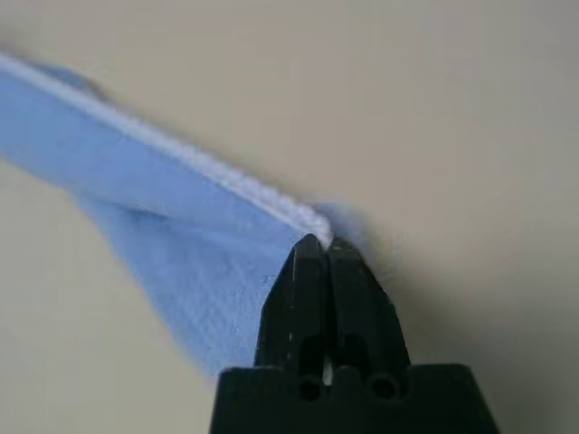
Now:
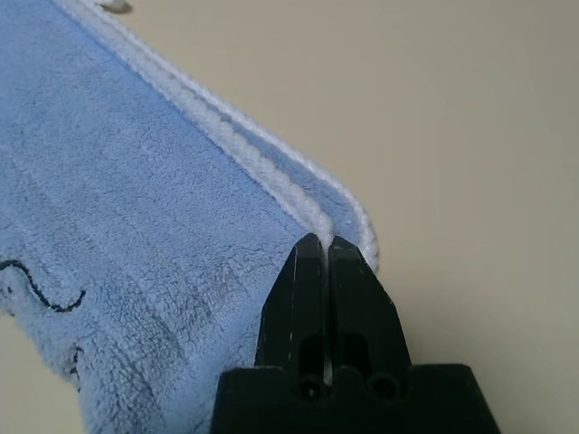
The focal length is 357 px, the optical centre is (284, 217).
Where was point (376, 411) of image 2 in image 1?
on the gripper
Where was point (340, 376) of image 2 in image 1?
on the gripper
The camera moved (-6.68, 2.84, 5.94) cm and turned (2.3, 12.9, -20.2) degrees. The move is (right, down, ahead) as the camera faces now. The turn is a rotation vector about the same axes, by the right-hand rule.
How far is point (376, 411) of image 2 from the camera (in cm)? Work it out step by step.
Match in image 1: it moves with the camera, so can't triangulate
Depth ≈ 5.9 cm
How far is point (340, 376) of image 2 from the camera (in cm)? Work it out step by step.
Match in image 1: it moves with the camera, so can't triangulate
Depth ≈ 6.6 cm
